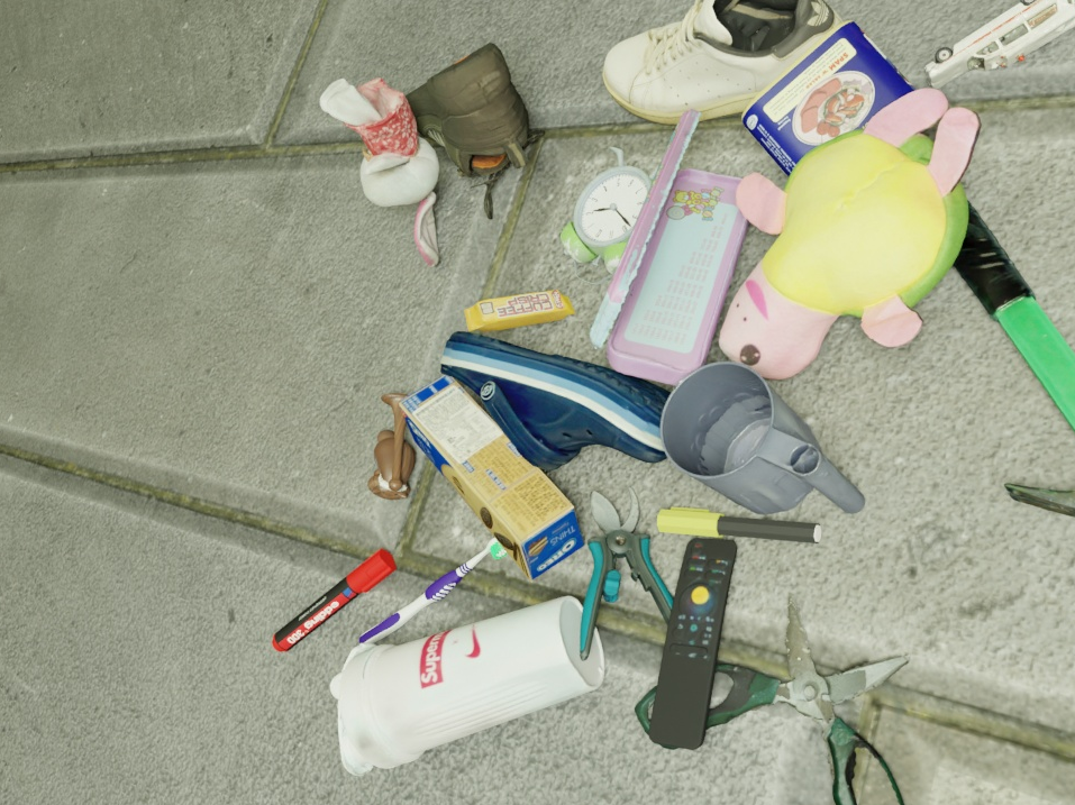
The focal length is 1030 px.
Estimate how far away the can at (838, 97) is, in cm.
79.4
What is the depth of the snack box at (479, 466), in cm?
87.4
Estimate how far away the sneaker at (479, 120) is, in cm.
102.0
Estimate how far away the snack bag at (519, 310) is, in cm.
91.6
